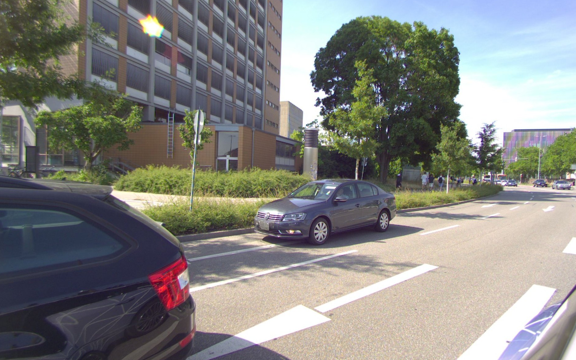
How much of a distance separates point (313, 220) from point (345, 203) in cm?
120

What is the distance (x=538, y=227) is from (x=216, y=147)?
21.5 meters

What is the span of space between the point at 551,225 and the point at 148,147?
2707cm

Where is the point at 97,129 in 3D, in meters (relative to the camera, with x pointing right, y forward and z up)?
(-13.45, 21.48, 3.42)

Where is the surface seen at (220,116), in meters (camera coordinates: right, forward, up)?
(-9.63, 43.46, 8.64)

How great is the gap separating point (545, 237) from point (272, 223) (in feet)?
24.1

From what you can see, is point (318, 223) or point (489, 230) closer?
point (318, 223)

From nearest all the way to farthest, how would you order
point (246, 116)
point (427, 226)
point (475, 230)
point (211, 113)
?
point (475, 230), point (427, 226), point (211, 113), point (246, 116)

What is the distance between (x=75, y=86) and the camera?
612 centimetres

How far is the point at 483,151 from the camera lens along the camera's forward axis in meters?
29.5

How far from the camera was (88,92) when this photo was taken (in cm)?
632

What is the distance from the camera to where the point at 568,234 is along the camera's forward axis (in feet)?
28.8

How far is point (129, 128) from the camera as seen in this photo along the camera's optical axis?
73.8 feet

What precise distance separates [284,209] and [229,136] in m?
22.1

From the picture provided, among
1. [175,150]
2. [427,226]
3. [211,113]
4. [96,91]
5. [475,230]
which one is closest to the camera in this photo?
[96,91]

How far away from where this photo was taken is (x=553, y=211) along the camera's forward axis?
14830mm

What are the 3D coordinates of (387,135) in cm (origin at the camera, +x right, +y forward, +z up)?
(1150, 3549, 501)

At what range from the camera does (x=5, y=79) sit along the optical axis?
5.14 m

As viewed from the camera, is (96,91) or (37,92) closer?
(37,92)

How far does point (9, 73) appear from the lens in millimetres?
5158

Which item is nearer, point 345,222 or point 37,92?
point 37,92

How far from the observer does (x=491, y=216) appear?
12.8m

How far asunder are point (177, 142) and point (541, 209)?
83.0 feet
